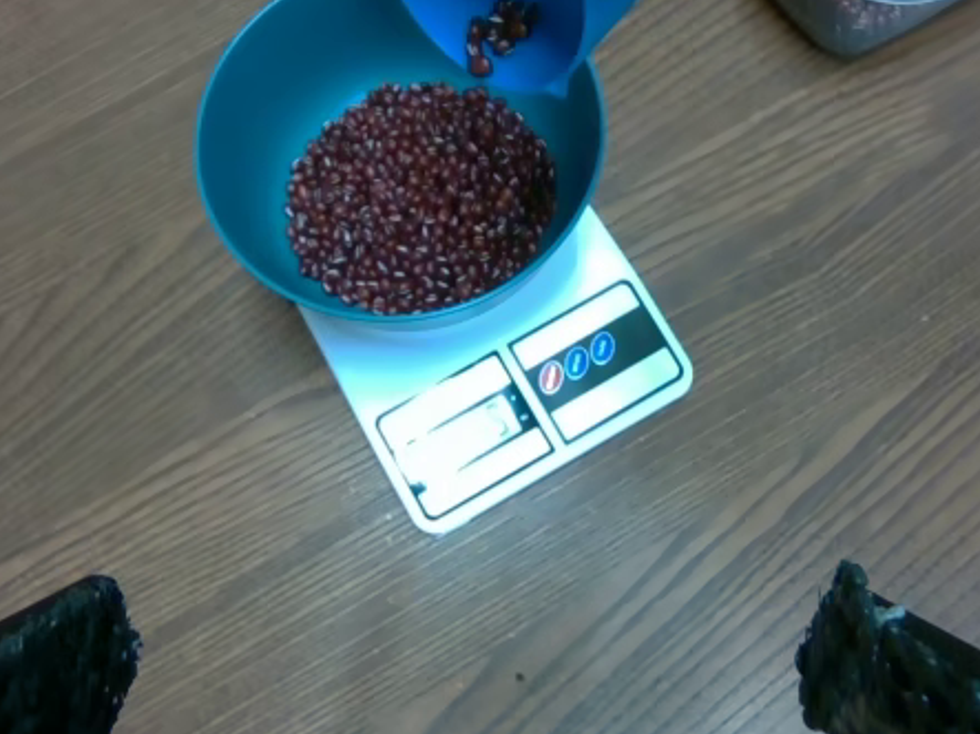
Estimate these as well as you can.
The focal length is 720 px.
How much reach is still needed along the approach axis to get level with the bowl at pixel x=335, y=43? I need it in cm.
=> 29.6
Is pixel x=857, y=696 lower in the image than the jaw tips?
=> yes
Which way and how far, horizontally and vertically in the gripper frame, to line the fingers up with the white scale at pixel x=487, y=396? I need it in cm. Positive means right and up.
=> [0.2, -9.1]
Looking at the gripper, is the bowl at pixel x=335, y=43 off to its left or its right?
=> left
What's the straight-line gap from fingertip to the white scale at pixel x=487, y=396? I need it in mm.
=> 248
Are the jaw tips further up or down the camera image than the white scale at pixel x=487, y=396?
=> down
